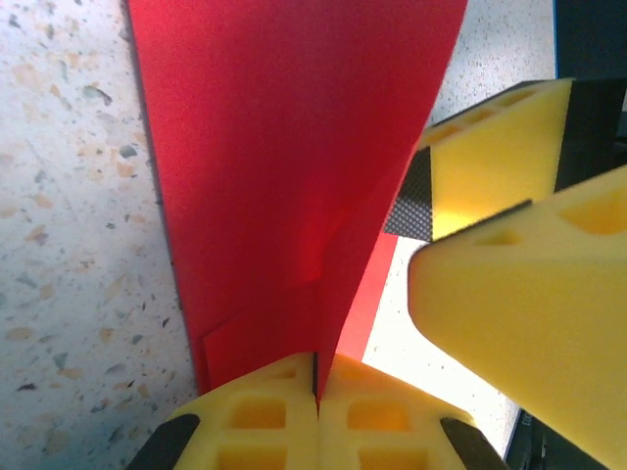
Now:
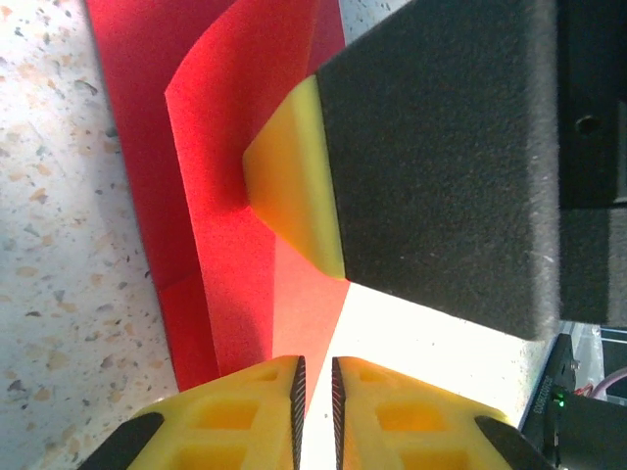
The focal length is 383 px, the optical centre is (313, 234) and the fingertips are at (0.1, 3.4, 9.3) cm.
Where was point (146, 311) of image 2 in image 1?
[163, 367]
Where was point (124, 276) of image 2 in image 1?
[139, 328]
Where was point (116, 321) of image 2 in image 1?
[128, 383]
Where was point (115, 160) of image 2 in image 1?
[130, 185]
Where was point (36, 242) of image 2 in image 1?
[32, 295]
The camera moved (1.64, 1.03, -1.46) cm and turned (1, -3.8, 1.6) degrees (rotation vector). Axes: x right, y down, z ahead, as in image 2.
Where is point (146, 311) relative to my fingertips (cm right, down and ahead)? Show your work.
Match in image 1: (163, 367)
Lens distortion: small
Without the rotation = (163, 367) rotated by (-1, 3.8, -1.6) degrees = (195, 375)
Parallax in y = 375 − 311 = 64 px
Pixels from centre = 375 − 234 = 141 px
Depth = (focal length × move down − pixels from centre × move ahead) / parallax = (383 × 1.03 − 141 × (-1.46)) / 64 = (394.49 − (-205.86)) / 64 = 600.35 / 64 = 9.4 cm
Right of the camera = (x − centre x) × depth / focal length = (146 − 313) × 9.4 / 383 = -4.1 cm
Down from the camera = (y − centre y) × depth / focal length = (311 − 234) × 9.4 / 383 = 1.9 cm
From the fingertips = (right, down, depth) − fingertips = (-4.1, 1.9, 9.4) − (0.1, 3.4, 9.3) = (-4.2, -1.5, 0.1) cm
Would the fingertips close on that exact spot? maybe
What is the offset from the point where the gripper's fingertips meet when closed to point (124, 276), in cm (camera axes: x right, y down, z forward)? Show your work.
Match in image 1: (139, 328)
Lens distortion: small
Without the rotation = (139, 328) rotated by (-1, 3.8, -1.6) degrees = (171, 337)
Parallax in y = 337 − 276 = 61 px
Pixels from centre = 337 − 234 = 103 px
Depth = (focal length × move down − pixels from centre × move ahead) / parallax = (383 × 1.03 − 103 × (-1.46)) / 61 = (394.49 − (-150.38)) / 61 = 544.87 / 61 = 8.9 cm
Right of the camera = (x − centre x) × depth / focal length = (124 − 313) × 8.9 / 383 = -4.4 cm
Down from the camera = (y − centre y) × depth / focal length = (276 − 234) × 8.9 / 383 = 1.0 cm
From the fingertips = (right, down, depth) − fingertips = (-4.4, 1.0, 8.9) − (0.1, 3.4, 9.3) = (-4.5, -2.4, -0.4) cm
Would the fingertips close on that exact spot? no
